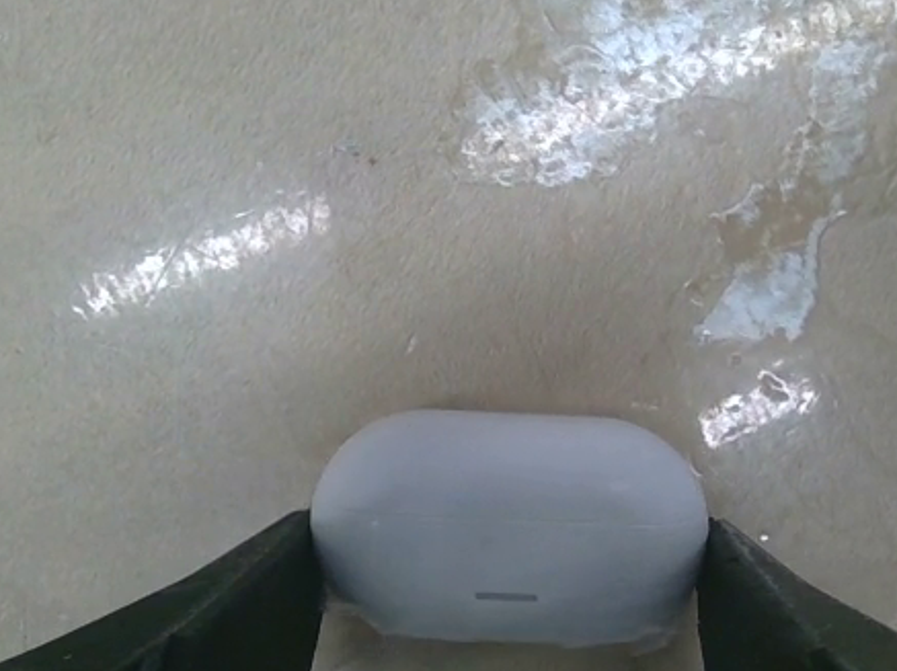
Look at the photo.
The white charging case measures 3.8 cm across.
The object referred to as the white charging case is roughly 6.5 cm long.
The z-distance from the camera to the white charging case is 12.8 cm.
